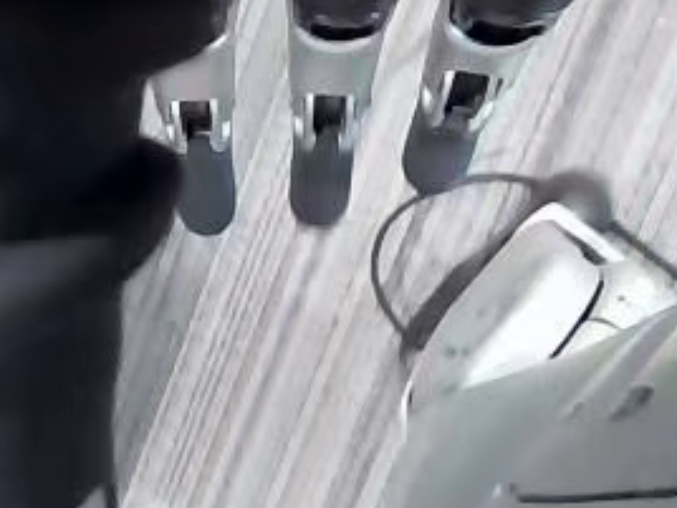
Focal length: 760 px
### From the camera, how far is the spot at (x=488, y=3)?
4.1 in

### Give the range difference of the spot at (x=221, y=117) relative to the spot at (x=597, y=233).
-15.4 in

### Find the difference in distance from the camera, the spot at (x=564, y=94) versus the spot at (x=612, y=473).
16.7 in

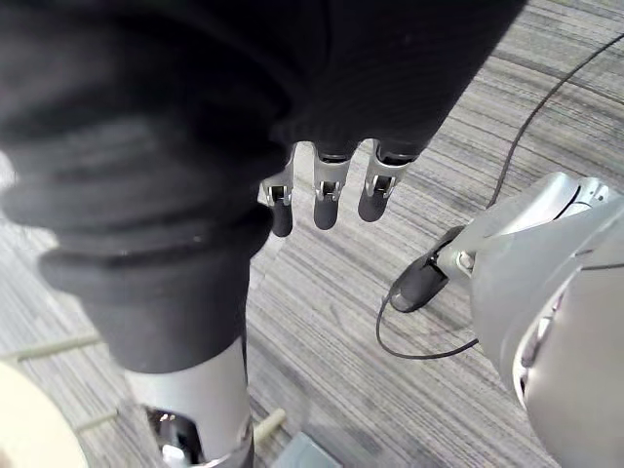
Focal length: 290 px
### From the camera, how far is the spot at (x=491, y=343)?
6.1 in

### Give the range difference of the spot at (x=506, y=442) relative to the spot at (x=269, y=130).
17.0 in

